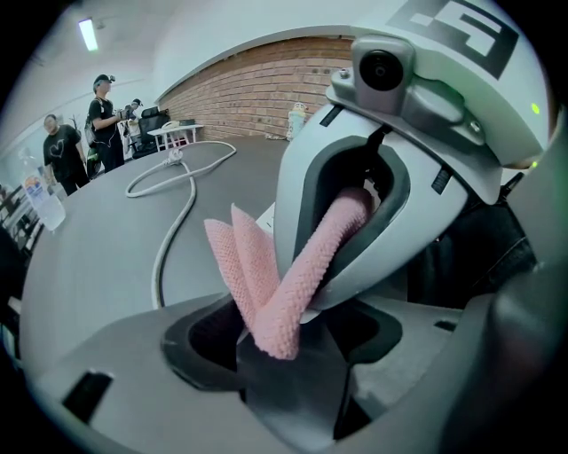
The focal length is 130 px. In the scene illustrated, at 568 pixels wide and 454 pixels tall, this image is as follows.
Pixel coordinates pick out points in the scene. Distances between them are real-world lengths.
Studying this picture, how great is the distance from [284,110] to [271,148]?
1.769 feet

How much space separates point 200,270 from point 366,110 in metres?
0.185

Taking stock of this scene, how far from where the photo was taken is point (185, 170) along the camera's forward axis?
26.5cm

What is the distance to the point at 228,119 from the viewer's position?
3.508 feet

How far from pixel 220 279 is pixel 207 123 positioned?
197.2 cm

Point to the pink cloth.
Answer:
[265, 285]

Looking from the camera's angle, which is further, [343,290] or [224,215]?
[224,215]

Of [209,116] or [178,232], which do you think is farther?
[209,116]

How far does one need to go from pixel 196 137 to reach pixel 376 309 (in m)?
2.410

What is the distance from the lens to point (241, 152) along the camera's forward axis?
41.3cm

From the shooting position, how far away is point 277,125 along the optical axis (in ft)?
2.768

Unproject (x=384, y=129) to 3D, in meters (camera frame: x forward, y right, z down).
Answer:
(0.062, 0.063, -0.061)

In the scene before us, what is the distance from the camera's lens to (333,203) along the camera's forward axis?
0.314 ft

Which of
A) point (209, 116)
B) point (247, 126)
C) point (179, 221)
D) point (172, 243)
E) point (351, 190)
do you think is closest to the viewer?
point (351, 190)

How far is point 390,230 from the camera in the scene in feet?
0.197

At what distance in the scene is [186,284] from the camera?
101mm

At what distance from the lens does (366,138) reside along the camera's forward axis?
0.214 feet

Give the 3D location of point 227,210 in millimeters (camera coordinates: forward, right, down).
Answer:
(184, -83, -21)
